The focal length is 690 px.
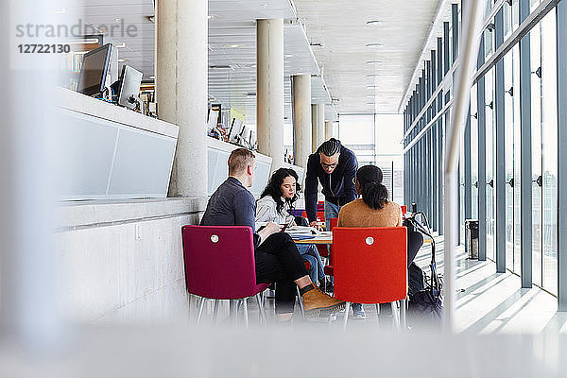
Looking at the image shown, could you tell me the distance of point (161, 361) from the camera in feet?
3.82

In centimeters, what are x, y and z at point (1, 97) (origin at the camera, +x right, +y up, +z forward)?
(-50, 16, 121)

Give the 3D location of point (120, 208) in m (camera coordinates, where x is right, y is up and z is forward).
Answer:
(-0.75, -0.09, 3.14)

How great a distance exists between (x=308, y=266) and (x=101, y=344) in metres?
4.14

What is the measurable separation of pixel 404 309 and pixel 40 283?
10.7 ft

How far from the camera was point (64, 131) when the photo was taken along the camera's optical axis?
4.32 feet

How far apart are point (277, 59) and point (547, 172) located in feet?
17.3

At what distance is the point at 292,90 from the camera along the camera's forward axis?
15.6m

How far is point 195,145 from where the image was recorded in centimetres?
515

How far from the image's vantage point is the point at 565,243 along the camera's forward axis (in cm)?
510

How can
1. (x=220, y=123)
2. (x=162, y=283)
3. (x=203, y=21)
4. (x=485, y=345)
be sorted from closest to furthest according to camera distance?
(x=485, y=345), (x=162, y=283), (x=203, y=21), (x=220, y=123)

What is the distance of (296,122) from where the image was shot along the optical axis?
52.2 ft

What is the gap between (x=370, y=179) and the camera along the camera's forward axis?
4.35 metres

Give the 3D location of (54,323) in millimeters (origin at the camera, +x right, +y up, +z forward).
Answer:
(-415, -244, 1241)

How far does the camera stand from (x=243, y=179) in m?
4.37

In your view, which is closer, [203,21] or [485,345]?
[485,345]

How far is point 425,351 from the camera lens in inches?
46.2

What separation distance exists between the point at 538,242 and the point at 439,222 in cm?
773

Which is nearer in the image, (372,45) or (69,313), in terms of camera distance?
(69,313)

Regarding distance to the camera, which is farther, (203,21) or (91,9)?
(91,9)

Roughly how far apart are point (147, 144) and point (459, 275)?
468 cm

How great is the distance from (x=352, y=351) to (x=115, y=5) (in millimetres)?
9398

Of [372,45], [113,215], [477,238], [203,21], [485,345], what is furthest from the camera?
[372,45]
